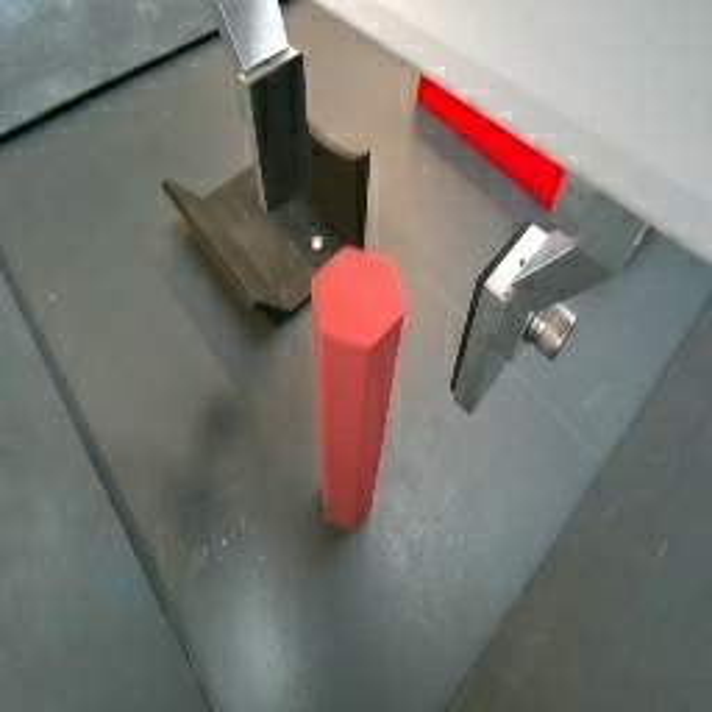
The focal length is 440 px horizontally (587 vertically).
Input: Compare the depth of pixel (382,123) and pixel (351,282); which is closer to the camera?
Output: pixel (351,282)
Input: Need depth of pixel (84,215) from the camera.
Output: 0.364 meters
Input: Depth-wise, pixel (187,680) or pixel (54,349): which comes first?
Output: pixel (187,680)
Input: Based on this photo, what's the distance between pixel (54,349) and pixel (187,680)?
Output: 0.204 meters
